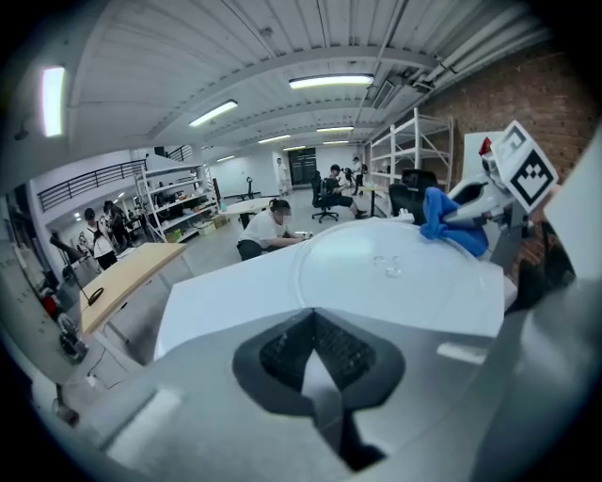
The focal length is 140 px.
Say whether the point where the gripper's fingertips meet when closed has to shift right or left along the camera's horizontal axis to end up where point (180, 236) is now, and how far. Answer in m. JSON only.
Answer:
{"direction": "left", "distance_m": 3.081}

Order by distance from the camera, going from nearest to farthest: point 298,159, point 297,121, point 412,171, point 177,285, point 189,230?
point 177,285 → point 412,171 → point 189,230 → point 297,121 → point 298,159

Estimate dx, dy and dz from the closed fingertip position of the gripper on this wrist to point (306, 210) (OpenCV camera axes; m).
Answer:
(-0.009, -0.878, 3.983)

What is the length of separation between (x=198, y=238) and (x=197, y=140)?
290.6 centimetres

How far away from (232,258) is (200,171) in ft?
10.135

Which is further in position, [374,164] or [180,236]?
[374,164]

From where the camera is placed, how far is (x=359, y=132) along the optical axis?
13.452 ft

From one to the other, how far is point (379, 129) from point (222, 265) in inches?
230.19

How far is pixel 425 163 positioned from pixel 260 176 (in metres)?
5.159

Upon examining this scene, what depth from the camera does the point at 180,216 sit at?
2949 millimetres

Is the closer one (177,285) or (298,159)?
(177,285)

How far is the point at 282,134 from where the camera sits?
4343 millimetres

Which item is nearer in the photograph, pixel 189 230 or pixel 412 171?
pixel 412 171

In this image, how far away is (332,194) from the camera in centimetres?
300.6

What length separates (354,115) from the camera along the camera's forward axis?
10.860 ft

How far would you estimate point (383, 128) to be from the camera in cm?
351.2

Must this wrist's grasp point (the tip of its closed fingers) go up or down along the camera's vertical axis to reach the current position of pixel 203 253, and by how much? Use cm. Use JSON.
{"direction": "down", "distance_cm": 24.7}

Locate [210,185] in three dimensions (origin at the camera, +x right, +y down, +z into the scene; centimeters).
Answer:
(-288.2, -157.7, 361.9)

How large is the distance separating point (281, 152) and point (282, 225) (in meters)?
4.290

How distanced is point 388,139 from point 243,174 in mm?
5046

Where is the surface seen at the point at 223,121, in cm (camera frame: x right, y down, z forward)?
(-217.3, -306.0, 275.5)

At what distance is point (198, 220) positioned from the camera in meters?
3.589

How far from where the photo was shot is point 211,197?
367.1 centimetres

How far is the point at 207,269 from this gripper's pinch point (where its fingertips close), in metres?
2.463

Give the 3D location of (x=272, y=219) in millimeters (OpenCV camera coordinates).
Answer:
(-388, -213, 1579)

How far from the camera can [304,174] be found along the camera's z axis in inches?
193.89

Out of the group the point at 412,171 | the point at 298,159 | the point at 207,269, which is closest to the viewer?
the point at 412,171
